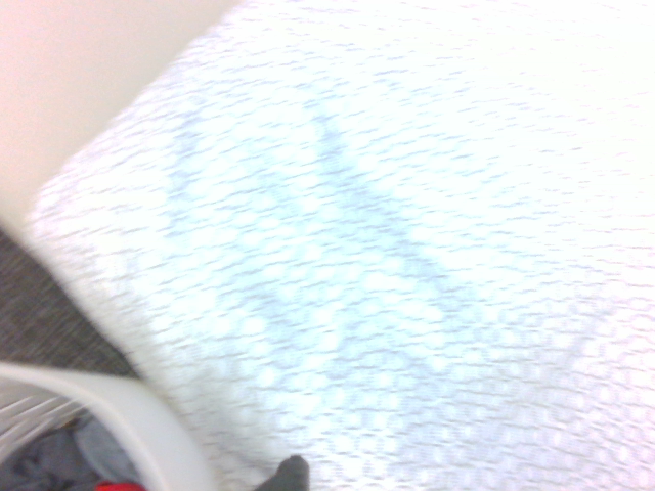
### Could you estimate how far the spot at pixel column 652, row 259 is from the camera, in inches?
Approximately 11.6 inches.

